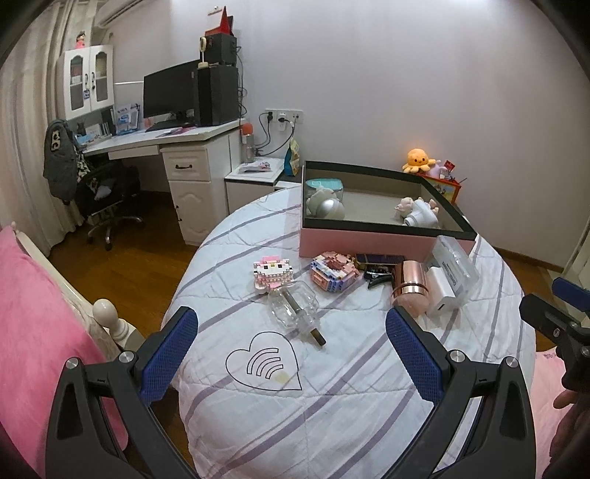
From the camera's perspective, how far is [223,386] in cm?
16.4

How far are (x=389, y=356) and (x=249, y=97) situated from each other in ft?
5.188

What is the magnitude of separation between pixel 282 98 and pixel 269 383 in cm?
150.4

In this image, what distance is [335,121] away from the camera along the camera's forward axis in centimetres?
127.1

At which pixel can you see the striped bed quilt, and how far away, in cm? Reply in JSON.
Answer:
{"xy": [332, 405], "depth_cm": 15.2}

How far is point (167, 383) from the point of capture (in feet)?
0.223

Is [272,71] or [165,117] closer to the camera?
[272,71]

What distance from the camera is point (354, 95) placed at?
114.3cm

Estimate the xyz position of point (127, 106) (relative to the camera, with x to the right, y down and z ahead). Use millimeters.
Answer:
(-1492, -1254, 1407)

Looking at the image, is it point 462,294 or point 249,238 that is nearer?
point 462,294

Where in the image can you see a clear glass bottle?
(293, 308)

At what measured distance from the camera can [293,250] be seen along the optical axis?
317 mm

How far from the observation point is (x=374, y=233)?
0.279 metres

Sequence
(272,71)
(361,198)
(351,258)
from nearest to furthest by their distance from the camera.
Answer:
1. (351,258)
2. (361,198)
3. (272,71)

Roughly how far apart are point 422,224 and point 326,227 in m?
0.173

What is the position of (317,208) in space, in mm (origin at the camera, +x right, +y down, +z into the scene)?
(42, -52, 342)

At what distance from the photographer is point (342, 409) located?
0.148 meters

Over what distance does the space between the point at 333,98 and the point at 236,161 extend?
2.417 feet

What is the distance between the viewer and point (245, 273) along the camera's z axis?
274 millimetres
